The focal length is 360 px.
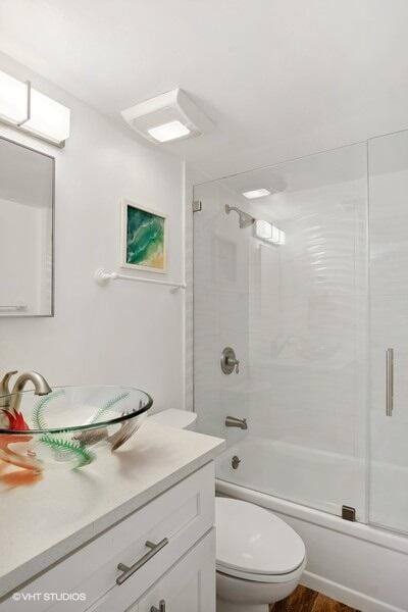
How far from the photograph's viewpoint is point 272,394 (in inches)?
88.3

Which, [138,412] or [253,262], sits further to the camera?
[253,262]

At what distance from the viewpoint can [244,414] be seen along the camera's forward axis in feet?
7.41

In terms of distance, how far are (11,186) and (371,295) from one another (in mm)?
1758

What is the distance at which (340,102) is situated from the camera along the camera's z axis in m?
1.53

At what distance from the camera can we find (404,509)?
1.76m

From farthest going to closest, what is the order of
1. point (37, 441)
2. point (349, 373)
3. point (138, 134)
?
1. point (349, 373)
2. point (138, 134)
3. point (37, 441)

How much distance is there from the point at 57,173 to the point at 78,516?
47.3 inches

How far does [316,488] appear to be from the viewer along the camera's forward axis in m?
1.94

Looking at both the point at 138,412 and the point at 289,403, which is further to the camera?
the point at 289,403

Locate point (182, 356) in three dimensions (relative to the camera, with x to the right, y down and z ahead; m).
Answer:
(-0.13, 0.30, 2.10)

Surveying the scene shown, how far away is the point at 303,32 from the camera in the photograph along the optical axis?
45.3 inches

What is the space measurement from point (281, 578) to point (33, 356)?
3.85 feet

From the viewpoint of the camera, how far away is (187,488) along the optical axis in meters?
0.93

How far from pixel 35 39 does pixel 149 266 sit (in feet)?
3.21

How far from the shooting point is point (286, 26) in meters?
1.13

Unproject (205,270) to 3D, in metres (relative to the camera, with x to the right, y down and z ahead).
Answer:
(0.01, -0.22, 2.22)

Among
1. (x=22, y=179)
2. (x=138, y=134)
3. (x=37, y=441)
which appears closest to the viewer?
(x=37, y=441)

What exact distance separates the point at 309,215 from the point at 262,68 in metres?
0.98

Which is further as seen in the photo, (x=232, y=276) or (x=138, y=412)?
(x=232, y=276)

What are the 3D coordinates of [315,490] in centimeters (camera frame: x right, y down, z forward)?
(60, 100, 192)

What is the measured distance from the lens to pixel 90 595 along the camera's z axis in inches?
26.7

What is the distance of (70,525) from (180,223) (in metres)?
1.69
